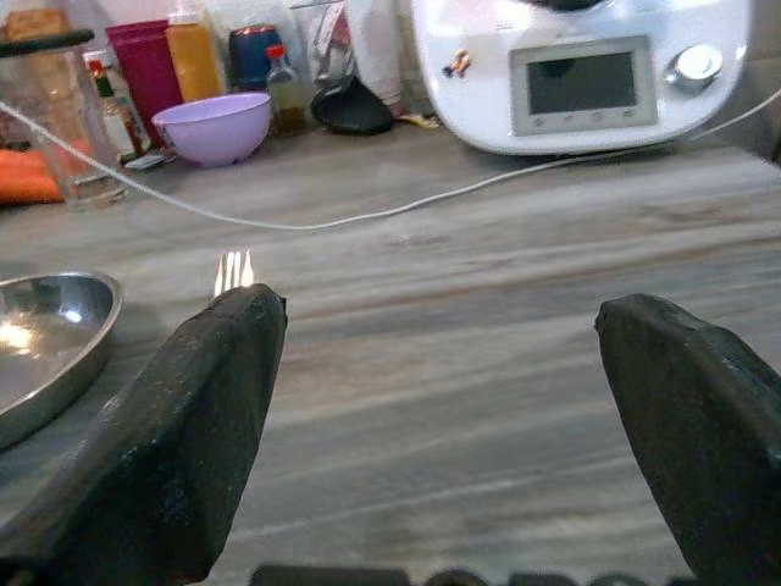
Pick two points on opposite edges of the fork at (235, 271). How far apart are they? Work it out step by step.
Physical size ≈ 2.5 cm
Edges: (216, 275), (251, 269)
Apparent size = √((251 − 216)² + (275 − 269)²) = 36 px
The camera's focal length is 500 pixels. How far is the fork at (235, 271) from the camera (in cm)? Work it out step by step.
Depth = focal length × physical size / apparent size = 500 × 2.5 / 36 = 34.7 cm
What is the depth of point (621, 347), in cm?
9.4
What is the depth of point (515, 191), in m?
0.410
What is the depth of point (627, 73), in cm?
42.3
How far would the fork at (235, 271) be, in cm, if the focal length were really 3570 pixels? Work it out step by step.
Depth = focal length × physical size / apparent size = 3570 × 2.5 / 36 = 247.9 cm
